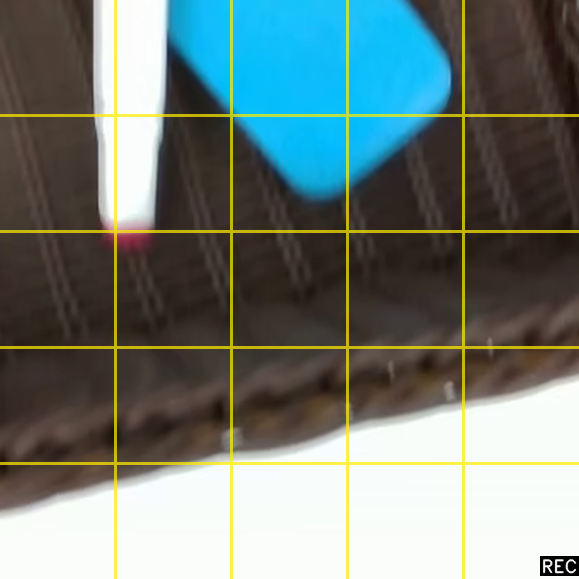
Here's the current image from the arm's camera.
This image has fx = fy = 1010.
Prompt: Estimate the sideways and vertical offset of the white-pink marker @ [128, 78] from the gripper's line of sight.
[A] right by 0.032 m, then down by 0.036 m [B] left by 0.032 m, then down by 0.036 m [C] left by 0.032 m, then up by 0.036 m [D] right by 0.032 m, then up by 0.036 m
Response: C

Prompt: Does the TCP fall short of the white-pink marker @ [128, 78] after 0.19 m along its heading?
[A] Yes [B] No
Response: B

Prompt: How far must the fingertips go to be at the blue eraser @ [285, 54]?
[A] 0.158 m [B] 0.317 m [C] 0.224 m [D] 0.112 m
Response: A

